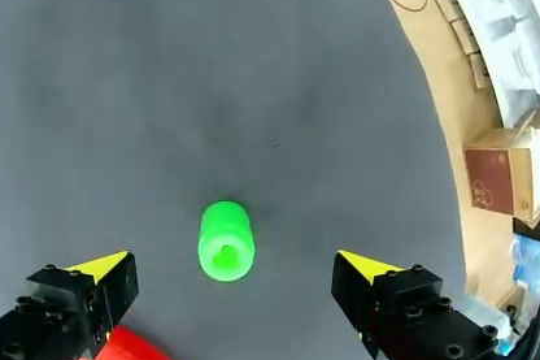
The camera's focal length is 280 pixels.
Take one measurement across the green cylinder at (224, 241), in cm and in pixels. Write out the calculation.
Actual size: about 2.5 cm
Endpoints: (197, 241), (255, 241)
Size in pixels = 255 - 197 = 58 px
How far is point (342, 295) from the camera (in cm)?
9.5
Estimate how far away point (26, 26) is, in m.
0.143
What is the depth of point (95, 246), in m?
0.155
